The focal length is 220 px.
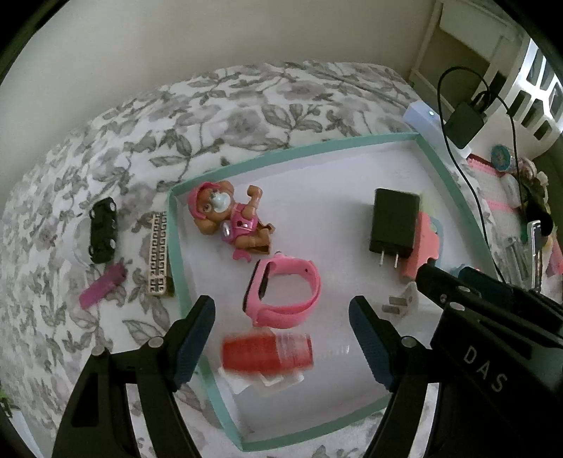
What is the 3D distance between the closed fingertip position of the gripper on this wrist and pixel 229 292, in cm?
5.9

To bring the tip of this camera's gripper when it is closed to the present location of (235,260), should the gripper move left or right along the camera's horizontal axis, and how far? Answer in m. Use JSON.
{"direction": "left", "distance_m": 0.036}

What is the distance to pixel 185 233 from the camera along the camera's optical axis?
0.609 feet

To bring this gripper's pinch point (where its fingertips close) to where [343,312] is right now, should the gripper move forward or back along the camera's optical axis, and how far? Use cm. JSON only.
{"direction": "forward", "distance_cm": 3.4}

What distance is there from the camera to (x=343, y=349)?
155mm

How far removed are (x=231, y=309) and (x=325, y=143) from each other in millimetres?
172

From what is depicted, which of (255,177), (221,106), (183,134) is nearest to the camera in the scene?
(255,177)

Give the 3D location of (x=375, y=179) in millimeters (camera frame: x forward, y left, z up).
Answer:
(207, -100, 66)

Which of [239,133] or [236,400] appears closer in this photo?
[236,400]

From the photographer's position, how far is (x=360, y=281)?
0.173 meters

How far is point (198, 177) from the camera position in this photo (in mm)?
176

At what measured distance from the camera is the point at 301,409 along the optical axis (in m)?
0.138

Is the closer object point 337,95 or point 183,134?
point 183,134

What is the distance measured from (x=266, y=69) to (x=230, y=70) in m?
0.067

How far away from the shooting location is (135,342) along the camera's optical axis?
156mm

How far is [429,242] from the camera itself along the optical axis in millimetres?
161

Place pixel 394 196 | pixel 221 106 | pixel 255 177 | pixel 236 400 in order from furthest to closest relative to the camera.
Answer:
pixel 221 106 > pixel 255 177 > pixel 394 196 > pixel 236 400

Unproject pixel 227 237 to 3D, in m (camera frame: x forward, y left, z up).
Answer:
(0.160, 0.040, 0.003)

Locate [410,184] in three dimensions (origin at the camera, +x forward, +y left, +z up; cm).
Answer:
(20.7, -14.6, 6.5)

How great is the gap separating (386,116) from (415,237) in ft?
0.670

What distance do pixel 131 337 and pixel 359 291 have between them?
0.713 ft

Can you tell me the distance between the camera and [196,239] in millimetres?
186

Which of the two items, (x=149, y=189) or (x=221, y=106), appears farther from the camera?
(x=221, y=106)

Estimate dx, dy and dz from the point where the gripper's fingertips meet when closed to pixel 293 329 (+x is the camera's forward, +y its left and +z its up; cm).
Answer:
(3.1, -1.0, -3.5)

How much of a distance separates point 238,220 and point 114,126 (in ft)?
1.131

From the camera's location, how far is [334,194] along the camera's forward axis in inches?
7.89
